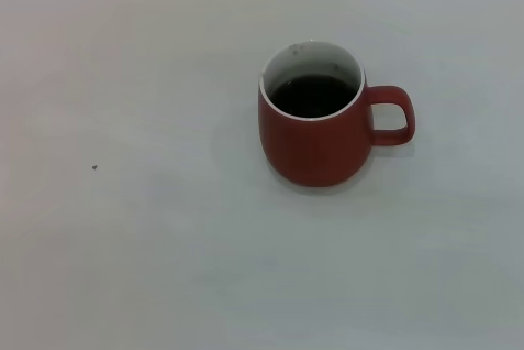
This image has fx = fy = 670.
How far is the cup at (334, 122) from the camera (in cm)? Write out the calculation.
Real span ≈ 11.2 cm
Endpoints: (288, 47), (361, 166)
Apparent span = √((361 − 288)² + (166 − 47)²) = 140 px
Depth = focal length × real span / apparent span = 670 × 11.2 / 140 = 53.6 cm
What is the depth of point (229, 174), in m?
0.576
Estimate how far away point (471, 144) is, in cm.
59.2
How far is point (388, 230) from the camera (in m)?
0.550
